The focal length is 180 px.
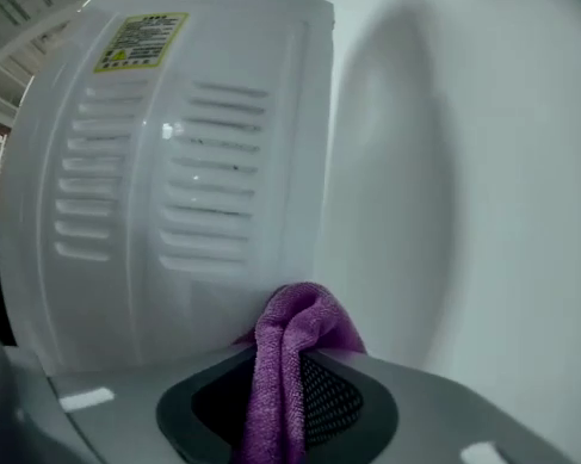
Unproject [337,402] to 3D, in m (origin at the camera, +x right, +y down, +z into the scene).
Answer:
(0.020, 0.070, 0.054)

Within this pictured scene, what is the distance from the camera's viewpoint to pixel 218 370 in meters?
0.060

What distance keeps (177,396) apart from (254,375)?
4.2cm

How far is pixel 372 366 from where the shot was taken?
0.207 feet

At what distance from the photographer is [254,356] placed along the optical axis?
7.7cm

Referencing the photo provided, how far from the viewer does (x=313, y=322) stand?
88 millimetres

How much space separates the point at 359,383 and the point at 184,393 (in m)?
0.065

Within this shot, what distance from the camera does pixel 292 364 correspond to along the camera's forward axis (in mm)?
77

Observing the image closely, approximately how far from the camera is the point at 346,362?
69mm

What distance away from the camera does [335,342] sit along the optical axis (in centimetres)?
9.2

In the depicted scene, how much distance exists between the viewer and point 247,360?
0.237ft

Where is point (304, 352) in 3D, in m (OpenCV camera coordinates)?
(0.008, 0.062, 0.081)

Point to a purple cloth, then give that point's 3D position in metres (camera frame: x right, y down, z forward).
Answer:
(284, 398), at (-0.002, 0.082, 0.067)
